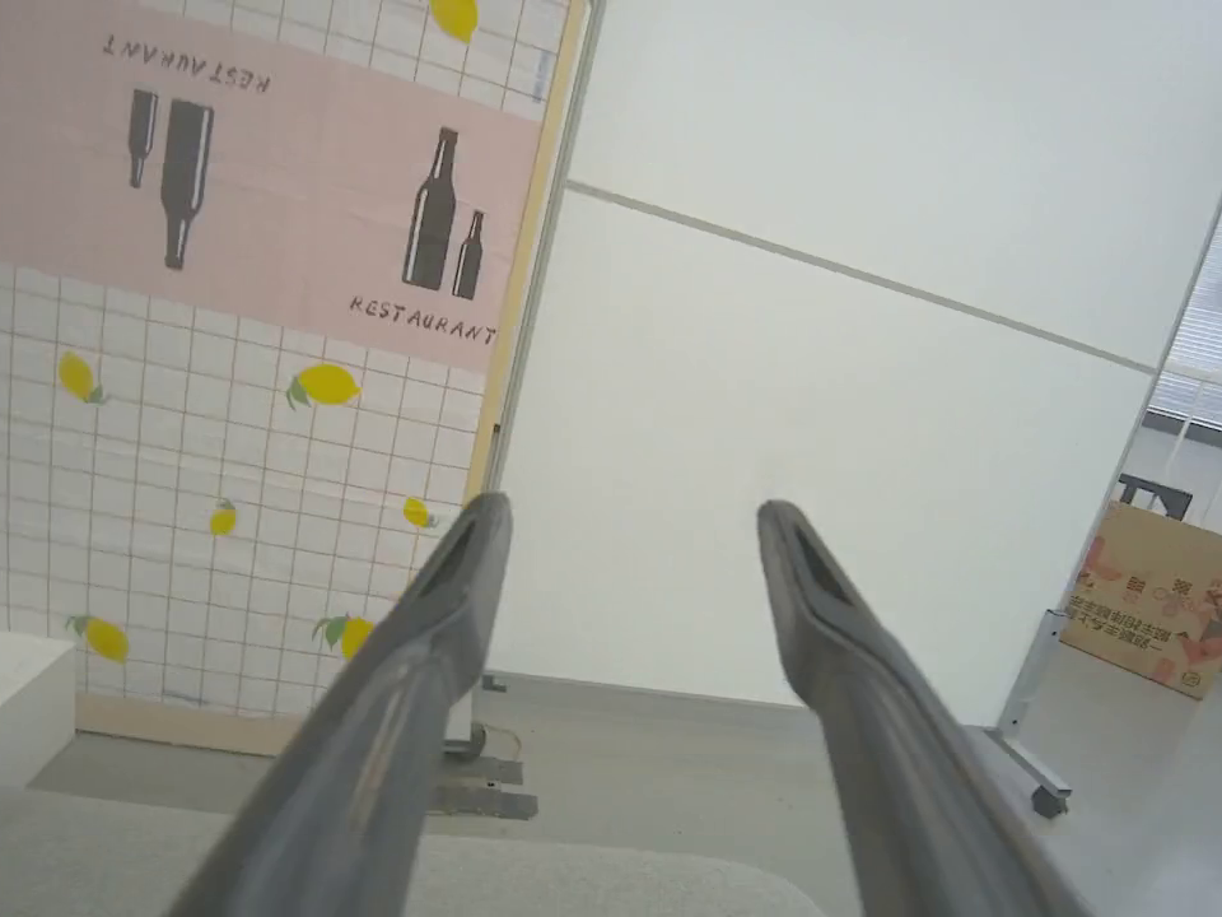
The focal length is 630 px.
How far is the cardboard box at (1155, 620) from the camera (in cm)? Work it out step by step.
Actual span ~ 48.3 cm
Endpoints: (1134, 673), (1194, 527)
Span in the image = sqrt((1194 - 1134)**2 + (673 - 527)**2) = 158 px
Distance from the camera = focal length * actual span / span in the image = 630 * 48.3 / 158 = 192.6 cm
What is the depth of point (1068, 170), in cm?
101.2
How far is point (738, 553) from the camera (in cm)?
110.8
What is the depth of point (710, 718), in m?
1.191
